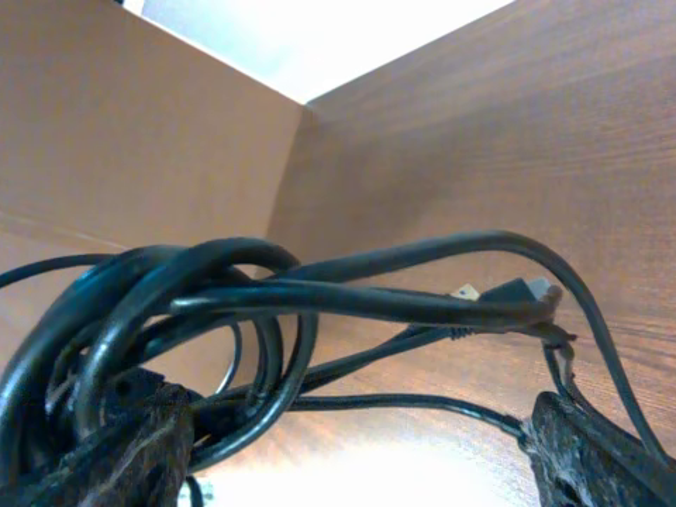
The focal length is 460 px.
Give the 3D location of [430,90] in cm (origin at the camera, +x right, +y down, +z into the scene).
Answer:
(13.6, -23.9, 66.1)

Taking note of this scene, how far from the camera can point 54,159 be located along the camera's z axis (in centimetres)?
80.8

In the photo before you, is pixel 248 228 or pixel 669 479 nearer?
pixel 669 479

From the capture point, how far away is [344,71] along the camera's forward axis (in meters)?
0.862

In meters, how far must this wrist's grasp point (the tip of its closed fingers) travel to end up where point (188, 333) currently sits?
0.041

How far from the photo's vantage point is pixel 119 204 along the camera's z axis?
2.818 ft

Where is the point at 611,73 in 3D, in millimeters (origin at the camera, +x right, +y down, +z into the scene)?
(263, -173, 420)

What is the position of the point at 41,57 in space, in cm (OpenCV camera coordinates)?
(-50.2, -33.4, 80.0)

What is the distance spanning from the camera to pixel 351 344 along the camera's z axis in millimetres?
645

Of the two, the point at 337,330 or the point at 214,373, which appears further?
the point at 214,373

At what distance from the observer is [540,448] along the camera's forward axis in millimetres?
88

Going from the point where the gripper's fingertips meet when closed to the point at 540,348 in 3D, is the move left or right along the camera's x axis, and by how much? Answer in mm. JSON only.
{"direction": "right", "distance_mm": 178}

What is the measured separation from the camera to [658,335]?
327 millimetres

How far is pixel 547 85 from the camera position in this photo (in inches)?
19.03

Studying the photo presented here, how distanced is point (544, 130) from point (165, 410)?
0.486m

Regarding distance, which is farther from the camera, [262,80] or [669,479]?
[262,80]

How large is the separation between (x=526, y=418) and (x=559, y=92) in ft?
1.088

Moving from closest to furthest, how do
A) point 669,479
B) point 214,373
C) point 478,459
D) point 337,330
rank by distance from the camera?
point 669,479 → point 478,459 → point 337,330 → point 214,373

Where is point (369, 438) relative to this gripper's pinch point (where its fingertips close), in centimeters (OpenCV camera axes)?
(3.4, 19.2, 46.4)

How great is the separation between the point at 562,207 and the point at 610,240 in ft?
0.200

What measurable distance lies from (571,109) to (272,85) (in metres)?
0.713

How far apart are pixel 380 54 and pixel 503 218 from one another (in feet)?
1.425

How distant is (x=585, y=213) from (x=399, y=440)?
315 millimetres

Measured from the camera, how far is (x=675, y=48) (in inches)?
14.81

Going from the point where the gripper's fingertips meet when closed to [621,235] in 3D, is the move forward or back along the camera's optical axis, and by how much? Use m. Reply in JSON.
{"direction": "forward", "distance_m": 0.276}

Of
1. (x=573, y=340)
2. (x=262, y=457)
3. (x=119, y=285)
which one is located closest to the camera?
(x=119, y=285)

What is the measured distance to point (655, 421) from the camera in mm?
313
